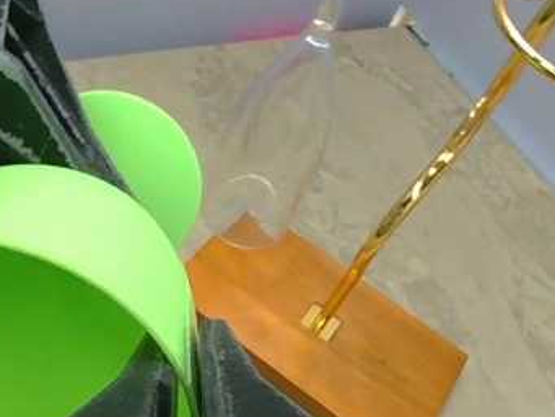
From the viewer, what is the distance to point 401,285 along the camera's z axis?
2.006ft

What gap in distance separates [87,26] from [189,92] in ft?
0.39

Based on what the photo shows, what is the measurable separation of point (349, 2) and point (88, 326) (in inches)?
30.14

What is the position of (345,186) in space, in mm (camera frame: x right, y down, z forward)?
(61, -19, 672)

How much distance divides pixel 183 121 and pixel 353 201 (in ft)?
0.57

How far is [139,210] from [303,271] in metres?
0.41

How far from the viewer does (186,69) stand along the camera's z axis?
0.71 m

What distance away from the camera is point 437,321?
23.58 inches

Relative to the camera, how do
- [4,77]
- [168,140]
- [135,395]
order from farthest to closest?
[168,140]
[4,77]
[135,395]

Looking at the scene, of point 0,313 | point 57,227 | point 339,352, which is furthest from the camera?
point 339,352

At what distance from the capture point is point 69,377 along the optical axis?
6.45 inches

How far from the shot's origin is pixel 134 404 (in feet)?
0.30

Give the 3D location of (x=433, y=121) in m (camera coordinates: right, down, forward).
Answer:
(0.163, -0.091, 0.787)

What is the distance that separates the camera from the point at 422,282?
622 mm

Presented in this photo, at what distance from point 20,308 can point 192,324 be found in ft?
0.17

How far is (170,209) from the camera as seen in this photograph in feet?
0.88

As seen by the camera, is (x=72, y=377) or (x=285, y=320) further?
(x=285, y=320)

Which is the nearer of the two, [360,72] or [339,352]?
[339,352]

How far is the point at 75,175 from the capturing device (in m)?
0.15

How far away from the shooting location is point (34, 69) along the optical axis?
0.732 ft

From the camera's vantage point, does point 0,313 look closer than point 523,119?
Yes

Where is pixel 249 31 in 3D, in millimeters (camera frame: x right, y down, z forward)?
(-34, -197, 814)

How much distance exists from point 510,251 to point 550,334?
0.294ft
